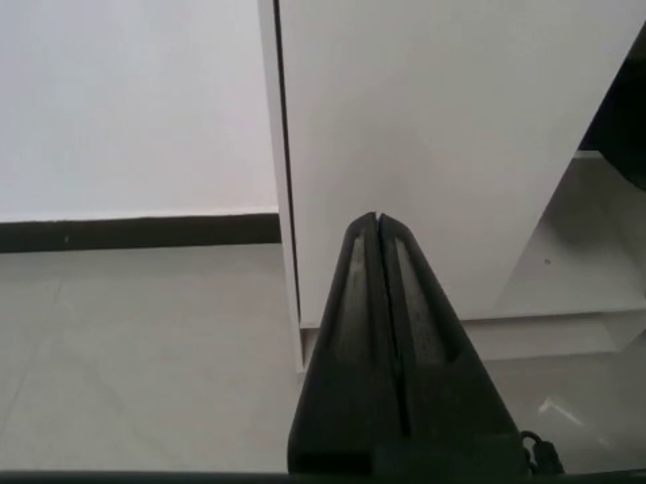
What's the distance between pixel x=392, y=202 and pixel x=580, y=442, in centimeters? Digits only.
40.1
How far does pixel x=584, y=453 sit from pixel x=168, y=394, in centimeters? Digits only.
48.0
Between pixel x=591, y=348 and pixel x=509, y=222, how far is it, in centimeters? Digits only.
32.9
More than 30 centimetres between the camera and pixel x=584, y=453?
yes
